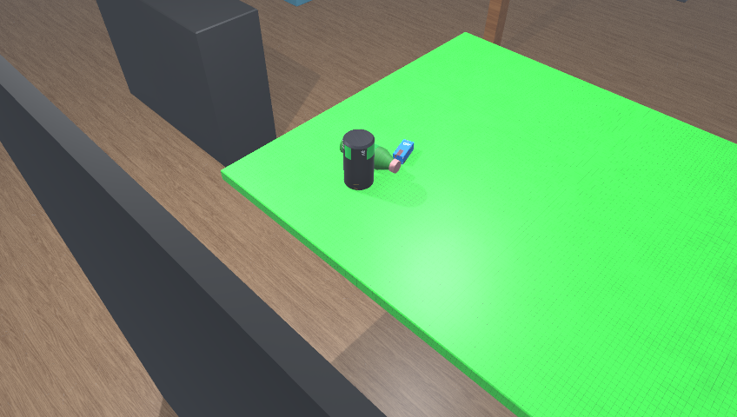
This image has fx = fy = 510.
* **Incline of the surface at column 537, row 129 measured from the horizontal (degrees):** 0
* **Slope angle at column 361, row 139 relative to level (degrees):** 0
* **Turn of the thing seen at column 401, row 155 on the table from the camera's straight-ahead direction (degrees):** 26
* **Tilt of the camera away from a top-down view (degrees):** 44
